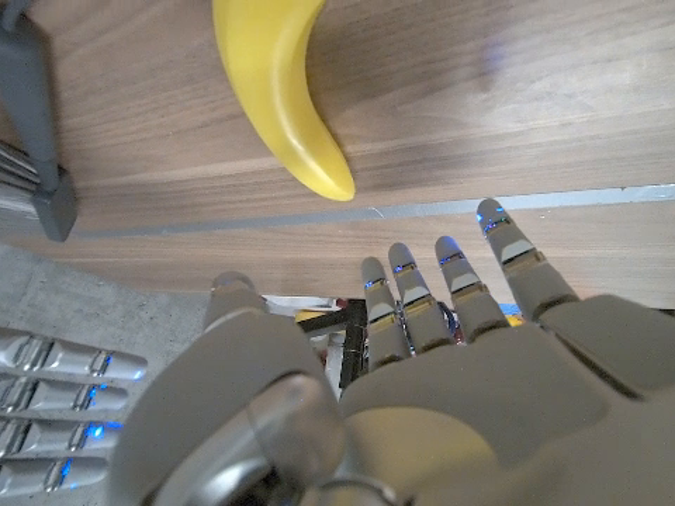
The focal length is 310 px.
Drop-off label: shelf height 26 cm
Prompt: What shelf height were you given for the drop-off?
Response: 26 cm

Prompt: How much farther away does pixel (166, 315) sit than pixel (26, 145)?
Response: 0.587 m

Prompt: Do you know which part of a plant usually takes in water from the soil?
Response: The roots

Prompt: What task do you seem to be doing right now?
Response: I seem to be reaching toward a yellow object on a table, perhaps to pick it up.

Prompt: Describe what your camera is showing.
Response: Two grey robotic hands are near the edge of a wood-grain surface with a yellow banana on it, above a grey floor.

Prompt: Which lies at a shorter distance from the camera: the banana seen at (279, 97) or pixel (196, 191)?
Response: the banana seen at (279, 97)

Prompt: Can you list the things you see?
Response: A banana, a wooden surface, robotic hands and a grey floor.

